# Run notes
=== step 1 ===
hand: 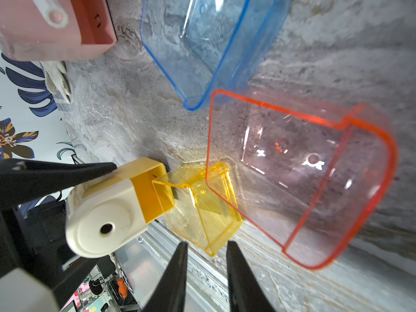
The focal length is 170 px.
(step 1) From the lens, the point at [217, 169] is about 117 millimeters away.
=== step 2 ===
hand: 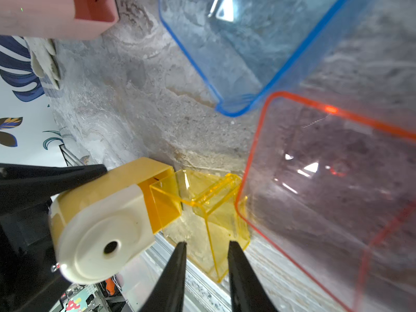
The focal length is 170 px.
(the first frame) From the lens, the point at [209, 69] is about 103 millimeters away.
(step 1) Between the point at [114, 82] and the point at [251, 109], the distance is 171 millimeters.
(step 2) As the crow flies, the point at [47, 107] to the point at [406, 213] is 705 millimeters.
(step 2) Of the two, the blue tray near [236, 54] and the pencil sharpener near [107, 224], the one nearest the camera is the blue tray.
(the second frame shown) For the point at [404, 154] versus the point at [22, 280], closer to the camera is the point at [404, 154].
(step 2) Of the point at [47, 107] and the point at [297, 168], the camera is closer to the point at [297, 168].
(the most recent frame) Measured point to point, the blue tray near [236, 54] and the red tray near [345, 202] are 77 millimeters apart.
